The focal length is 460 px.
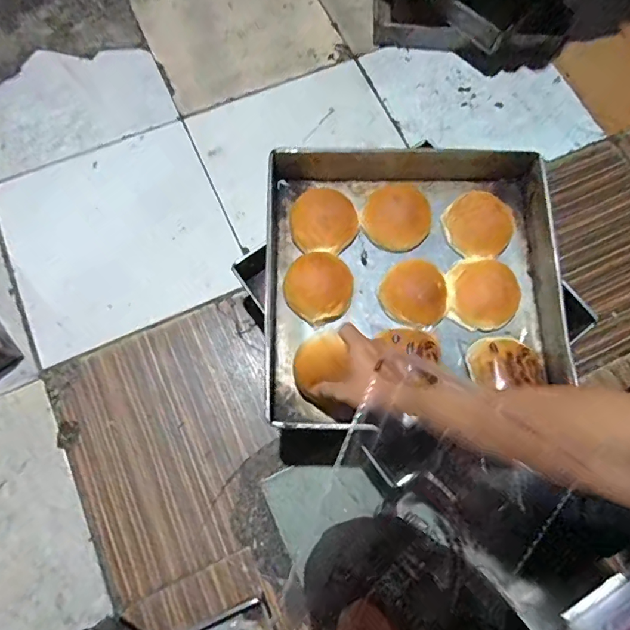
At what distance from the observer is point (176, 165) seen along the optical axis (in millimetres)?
927

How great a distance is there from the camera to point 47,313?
0.83 metres

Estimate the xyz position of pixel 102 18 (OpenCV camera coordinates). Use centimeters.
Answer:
(-48.2, -67.2, 103.8)

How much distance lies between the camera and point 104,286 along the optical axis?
33.45 inches

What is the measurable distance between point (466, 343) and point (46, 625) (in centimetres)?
76.6

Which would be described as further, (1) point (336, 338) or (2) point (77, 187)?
(2) point (77, 187)

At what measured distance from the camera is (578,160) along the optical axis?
3.128ft

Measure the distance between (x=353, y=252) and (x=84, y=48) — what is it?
0.80 m

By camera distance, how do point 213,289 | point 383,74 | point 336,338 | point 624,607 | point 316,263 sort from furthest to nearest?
point 383,74 > point 213,289 > point 316,263 > point 336,338 > point 624,607

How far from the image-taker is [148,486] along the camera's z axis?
74.8cm

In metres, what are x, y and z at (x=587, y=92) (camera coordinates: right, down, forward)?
(0.712, -0.581, 1.199)

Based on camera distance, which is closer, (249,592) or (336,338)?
(336,338)

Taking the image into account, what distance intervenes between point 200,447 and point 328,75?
818mm

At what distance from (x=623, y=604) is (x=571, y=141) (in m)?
0.90

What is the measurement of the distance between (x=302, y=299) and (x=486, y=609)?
424 mm

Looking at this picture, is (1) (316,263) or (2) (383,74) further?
(2) (383,74)

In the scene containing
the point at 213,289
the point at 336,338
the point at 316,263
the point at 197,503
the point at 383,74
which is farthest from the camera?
the point at 383,74

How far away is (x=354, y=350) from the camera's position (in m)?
0.56

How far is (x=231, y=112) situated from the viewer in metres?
0.99

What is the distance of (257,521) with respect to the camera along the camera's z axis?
2.433 ft

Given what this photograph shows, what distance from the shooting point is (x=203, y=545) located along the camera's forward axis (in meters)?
0.73

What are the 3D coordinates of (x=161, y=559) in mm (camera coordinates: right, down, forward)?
(-243, 387, 724)

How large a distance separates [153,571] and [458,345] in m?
0.59
